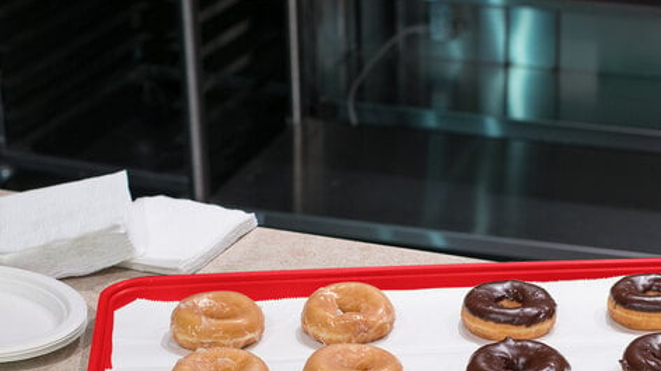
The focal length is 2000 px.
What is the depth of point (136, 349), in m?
1.87
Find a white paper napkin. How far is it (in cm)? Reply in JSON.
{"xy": [181, 234], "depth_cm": 210.1}
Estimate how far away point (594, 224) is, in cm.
280.6
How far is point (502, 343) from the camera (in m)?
1.80
